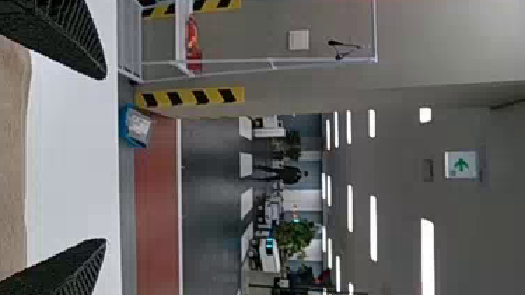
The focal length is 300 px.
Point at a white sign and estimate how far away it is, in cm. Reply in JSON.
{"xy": [462, 169], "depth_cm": 254.5}
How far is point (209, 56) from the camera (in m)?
2.063
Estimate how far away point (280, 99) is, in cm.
206.5
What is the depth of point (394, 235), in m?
4.776
